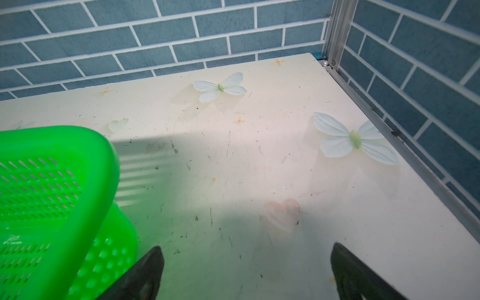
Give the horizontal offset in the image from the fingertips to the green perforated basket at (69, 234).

Roughly 7.9 centimeters left.

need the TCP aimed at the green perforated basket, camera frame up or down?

Up, toward the green perforated basket.

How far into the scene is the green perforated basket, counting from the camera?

It's about 7.6 centimeters away.

